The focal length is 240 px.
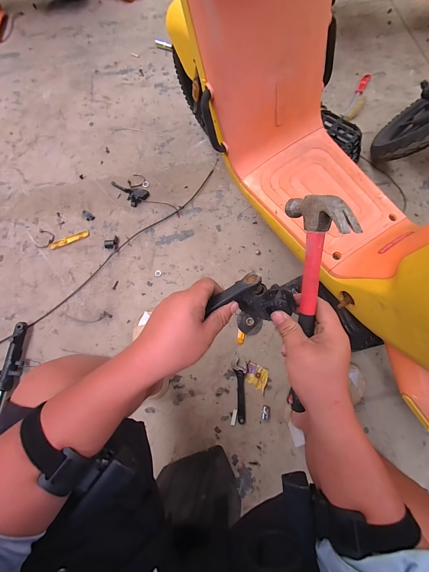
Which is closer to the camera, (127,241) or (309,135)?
(309,135)

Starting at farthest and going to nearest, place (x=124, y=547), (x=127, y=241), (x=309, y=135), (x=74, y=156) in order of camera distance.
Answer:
(x=74, y=156), (x=127, y=241), (x=309, y=135), (x=124, y=547)

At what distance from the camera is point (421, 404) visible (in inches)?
21.32

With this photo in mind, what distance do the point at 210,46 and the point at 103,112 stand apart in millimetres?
877

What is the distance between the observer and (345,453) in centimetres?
24.4

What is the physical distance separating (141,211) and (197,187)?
0.804 ft

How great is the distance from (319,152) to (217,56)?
1.169 feet

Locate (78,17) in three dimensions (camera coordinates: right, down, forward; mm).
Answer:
(-694, -1370, 1240)

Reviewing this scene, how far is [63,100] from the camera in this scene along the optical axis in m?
1.102

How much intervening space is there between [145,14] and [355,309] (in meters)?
1.718

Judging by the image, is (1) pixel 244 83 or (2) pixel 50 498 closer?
(2) pixel 50 498

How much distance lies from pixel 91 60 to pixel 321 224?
1.507m

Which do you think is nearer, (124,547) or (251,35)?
(124,547)

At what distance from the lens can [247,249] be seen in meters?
0.919

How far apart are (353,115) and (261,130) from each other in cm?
76.8

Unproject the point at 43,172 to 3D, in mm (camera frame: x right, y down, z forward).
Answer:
(-706, -466, 1002)

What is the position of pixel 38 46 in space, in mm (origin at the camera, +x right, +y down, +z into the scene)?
(-865, -1177, 1197)

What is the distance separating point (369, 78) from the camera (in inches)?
42.33

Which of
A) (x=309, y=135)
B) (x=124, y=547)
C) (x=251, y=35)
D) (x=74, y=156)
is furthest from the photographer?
(x=74, y=156)

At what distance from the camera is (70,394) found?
25.0 cm

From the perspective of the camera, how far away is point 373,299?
49.1 cm

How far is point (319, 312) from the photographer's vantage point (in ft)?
0.971

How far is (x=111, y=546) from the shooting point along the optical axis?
0.305 meters
